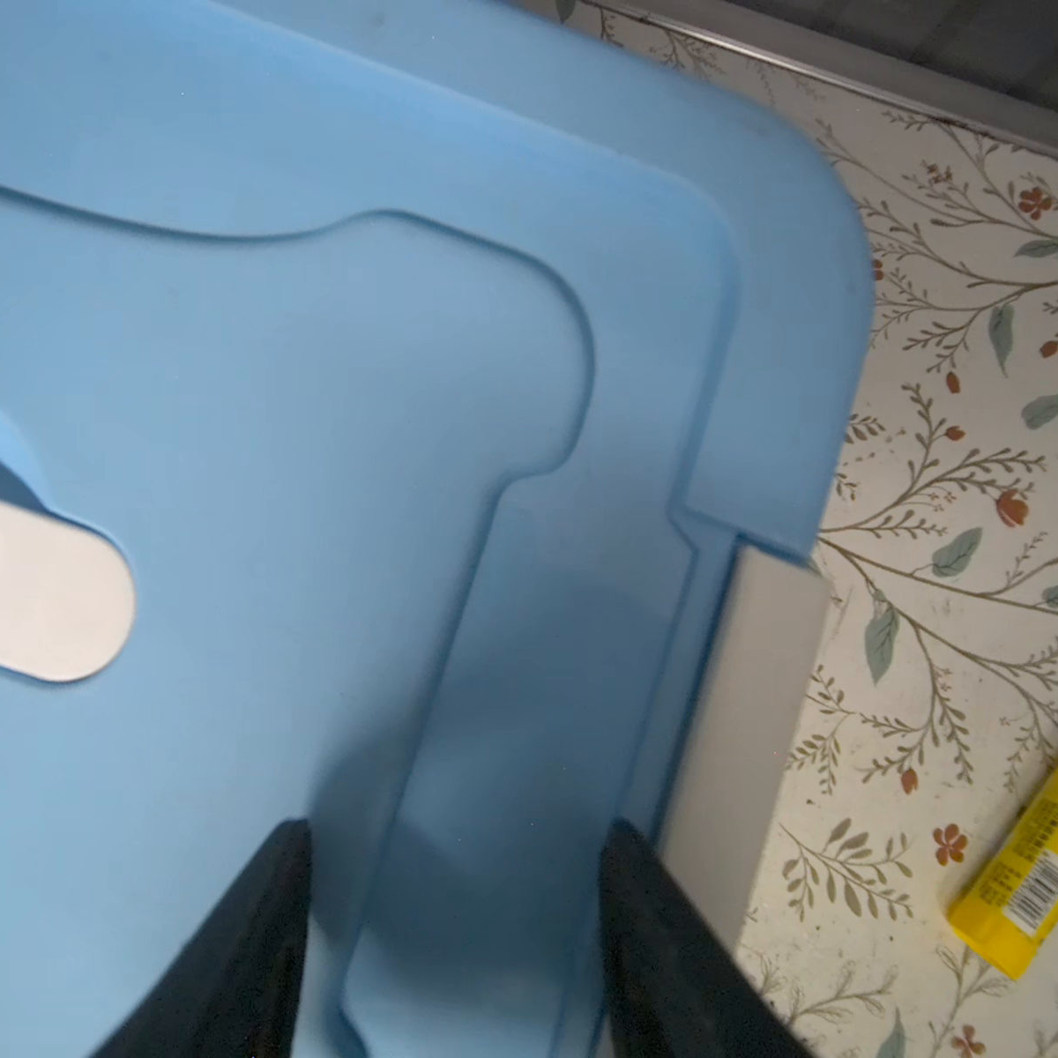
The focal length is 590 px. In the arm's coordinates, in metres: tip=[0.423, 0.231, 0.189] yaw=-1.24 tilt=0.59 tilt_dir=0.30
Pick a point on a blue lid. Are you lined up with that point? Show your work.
Blue lid: at (386, 302)
Going straight down, the gripper lands at: (451, 854)
Gap right in the image ≈ -0.012 m
Gap up in the image ≈ 0.085 m
Image right, in the arm's axes = (cos(yaw), sin(yaw)) = (cos(-1.24), sin(-1.24)) = (0.325, -0.946)
Image up, in the arm's axes = (-sin(yaw), cos(yaw)) = (0.946, 0.325)
Move = gap right * image right + gap up * image up = -0.012 * (0.325, -0.946) + 0.085 * (0.946, 0.325) = (0.077, 0.039) m
Target = tip + move = (0.423, 0.231) + (0.077, 0.039) = (0.500, 0.270) m
Length of the move = sqrt(0.077^2 + 0.039^2) = 0.086 m
Lined up (within 0.02 m)? 0.086 >= 0.02, so no
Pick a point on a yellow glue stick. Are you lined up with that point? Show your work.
Yellow glue stick: at (1015, 901)
Going straight down, the gripper lands at: (451, 854)
Gap right in the image ≈ 0.239 m
Gap up in the image ≈ -0.081 m
Image right, in the arm's axes = (cos(yaw), sin(yaw)) = (cos(-1.24), sin(-1.24)) = (0.325, -0.946)
Image up, in the arm's axes = (-sin(yaw), cos(yaw)) = (0.946, 0.325)
Move = gap right * image right + gap up * image up = 0.239 * (0.325, -0.946) + (-0.081) * (0.946, 0.325) = (0.001, -0.252) m
Target = tip + move = (0.423, 0.231) + (0.001, -0.252) = (0.424, -0.021) m
Length of the move = sqrt(0.001^2 + (-0.252)^2) = 0.252 m
Lined up (within 0.02 m)? 0.252 >= 0.02, so no
